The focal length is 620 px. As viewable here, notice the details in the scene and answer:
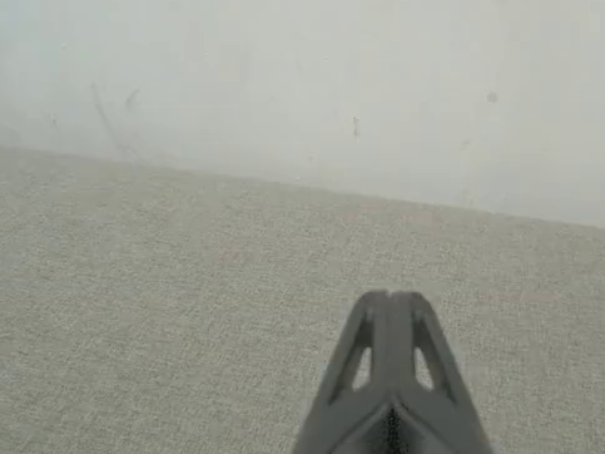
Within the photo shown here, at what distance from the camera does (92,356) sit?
0.31 m

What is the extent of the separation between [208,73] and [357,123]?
14.9 centimetres

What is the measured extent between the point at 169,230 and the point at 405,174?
272 mm

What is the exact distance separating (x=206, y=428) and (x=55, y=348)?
9.3 cm

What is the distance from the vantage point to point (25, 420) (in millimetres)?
282

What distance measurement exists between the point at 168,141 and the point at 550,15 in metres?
0.39

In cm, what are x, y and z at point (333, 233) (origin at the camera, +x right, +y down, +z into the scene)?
(2.1, 0.5, 41.5)

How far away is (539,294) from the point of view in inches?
13.97

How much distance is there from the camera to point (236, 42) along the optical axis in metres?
0.58

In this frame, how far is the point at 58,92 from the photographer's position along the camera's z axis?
2.210 ft

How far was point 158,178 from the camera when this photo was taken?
49.6 centimetres

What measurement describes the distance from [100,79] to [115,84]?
0.052 feet

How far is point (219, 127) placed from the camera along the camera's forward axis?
639 millimetres

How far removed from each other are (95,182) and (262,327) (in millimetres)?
221

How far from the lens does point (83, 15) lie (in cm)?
61.4

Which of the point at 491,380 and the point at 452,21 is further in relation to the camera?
the point at 452,21

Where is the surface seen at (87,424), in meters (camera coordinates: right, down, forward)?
(-0.091, 0.085, 0.279)

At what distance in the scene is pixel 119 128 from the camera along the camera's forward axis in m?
0.68

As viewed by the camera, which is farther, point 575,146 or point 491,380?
point 575,146

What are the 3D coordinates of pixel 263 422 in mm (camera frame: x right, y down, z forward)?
(-16, 86, 276)
